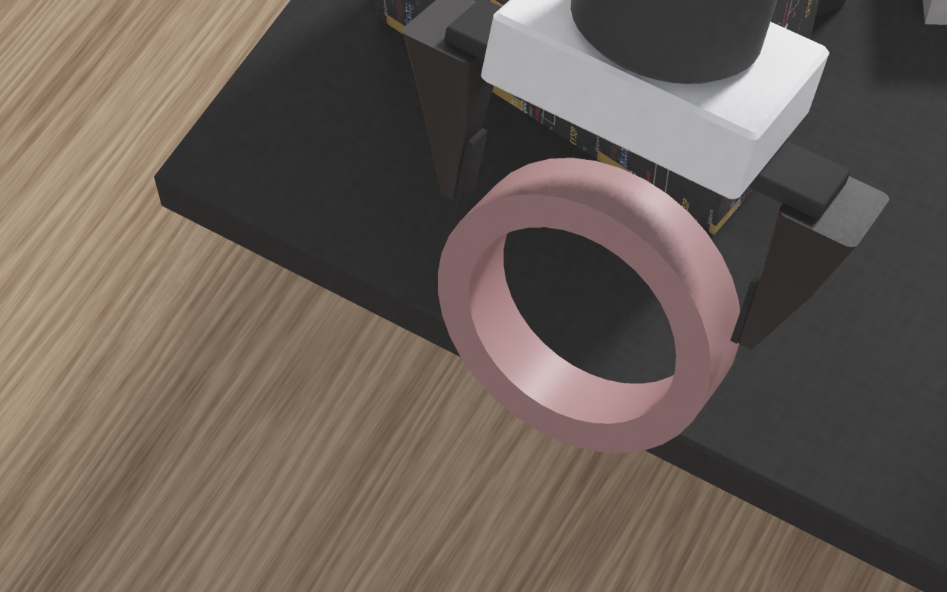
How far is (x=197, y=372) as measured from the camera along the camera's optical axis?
5.630ft

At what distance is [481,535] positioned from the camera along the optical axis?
64.61 inches

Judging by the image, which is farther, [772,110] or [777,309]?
[777,309]

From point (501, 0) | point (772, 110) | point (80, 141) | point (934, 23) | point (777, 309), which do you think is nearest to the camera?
point (772, 110)

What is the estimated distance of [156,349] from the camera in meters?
1.727

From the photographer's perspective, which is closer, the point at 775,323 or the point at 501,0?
the point at 775,323

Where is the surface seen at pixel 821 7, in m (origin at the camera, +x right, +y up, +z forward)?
(0.170, 0.141, 0.997)

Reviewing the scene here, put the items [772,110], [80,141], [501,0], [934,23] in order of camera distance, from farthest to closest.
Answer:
[80,141] → [934,23] → [501,0] → [772,110]

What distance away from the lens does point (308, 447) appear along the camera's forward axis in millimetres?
1681

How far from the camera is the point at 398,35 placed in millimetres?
999

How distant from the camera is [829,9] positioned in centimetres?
100.2

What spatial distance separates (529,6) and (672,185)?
346 millimetres

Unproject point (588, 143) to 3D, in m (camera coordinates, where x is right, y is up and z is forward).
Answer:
(0.054, 0.071, 0.956)

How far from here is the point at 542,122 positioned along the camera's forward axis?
0.970 m

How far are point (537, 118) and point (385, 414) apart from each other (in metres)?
0.755

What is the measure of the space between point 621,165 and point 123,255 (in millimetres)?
904

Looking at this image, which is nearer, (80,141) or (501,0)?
(501,0)

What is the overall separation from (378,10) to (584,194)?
0.384 metres

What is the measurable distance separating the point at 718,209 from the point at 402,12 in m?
0.186

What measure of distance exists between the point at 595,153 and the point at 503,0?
91mm

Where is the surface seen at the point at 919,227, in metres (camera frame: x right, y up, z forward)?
(0.207, 0.032, 0.942)

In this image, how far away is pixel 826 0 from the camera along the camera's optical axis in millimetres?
993

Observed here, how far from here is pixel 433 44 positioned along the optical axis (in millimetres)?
627
